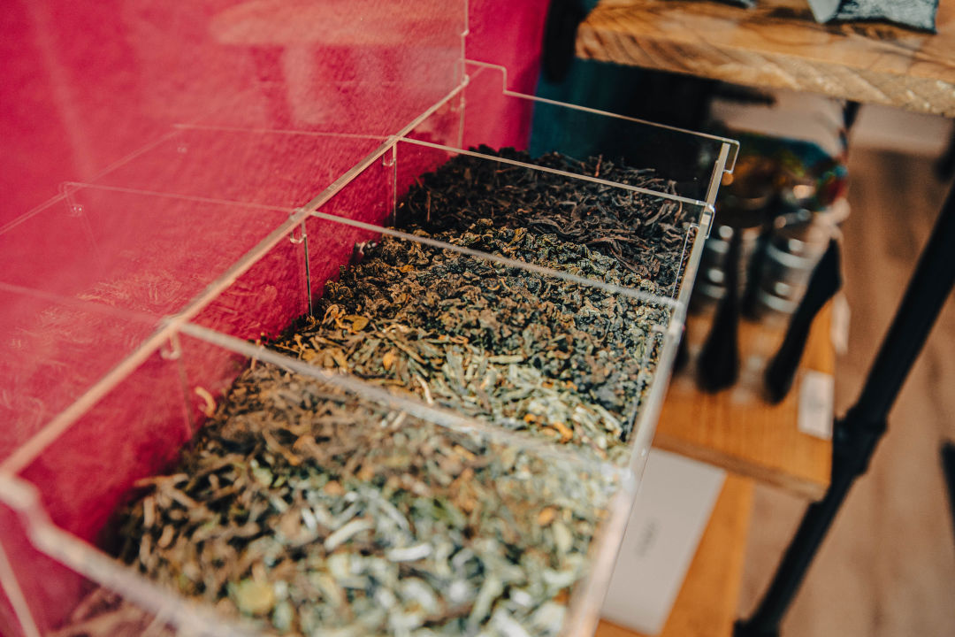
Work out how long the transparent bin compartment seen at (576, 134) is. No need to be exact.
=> Measured along its longest side, the transparent bin compartment seen at (576, 134) is about 21 centimetres.
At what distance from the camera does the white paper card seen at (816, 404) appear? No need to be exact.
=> From the viewpoint of this photo, the white paper card seen at (816, 404) is 83 centimetres away.
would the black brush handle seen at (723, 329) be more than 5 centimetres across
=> No.
